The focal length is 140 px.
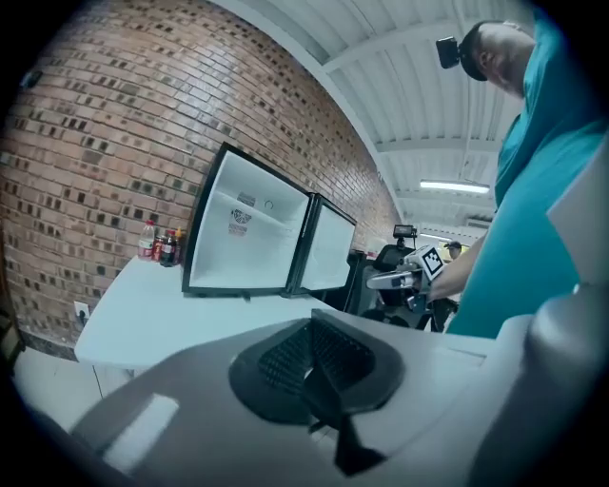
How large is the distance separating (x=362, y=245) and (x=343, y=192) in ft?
2.837

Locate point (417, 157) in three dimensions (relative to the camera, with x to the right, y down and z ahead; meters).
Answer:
(1.707, -1.308, 1.720)

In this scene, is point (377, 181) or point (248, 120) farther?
point (377, 181)

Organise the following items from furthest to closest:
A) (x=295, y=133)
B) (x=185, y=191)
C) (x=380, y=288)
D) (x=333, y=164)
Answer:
(x=333, y=164) > (x=295, y=133) > (x=185, y=191) > (x=380, y=288)

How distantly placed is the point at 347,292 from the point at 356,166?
1340 millimetres

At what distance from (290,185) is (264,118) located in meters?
0.584

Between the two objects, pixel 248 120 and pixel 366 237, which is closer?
pixel 248 120

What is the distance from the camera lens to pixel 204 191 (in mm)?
323

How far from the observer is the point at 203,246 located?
0.500 metres

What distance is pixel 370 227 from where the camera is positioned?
2.010 meters

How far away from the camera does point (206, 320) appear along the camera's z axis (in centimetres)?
28.7

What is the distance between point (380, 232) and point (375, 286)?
2.384 m

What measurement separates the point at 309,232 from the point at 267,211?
0.249 m

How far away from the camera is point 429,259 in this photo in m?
0.258

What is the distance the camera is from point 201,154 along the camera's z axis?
525 millimetres

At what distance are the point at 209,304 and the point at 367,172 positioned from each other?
2031mm

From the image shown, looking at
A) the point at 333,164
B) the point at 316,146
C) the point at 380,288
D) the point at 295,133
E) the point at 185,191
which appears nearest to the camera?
the point at 380,288

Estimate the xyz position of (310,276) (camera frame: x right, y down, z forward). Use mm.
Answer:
(15, 155, 624)

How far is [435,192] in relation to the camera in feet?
7.651

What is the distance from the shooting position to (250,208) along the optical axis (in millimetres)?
620

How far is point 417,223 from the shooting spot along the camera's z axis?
3310 millimetres

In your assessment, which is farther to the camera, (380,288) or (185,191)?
(185,191)

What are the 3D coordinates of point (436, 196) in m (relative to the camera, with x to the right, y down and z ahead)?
(2.678, -0.937, 2.320)
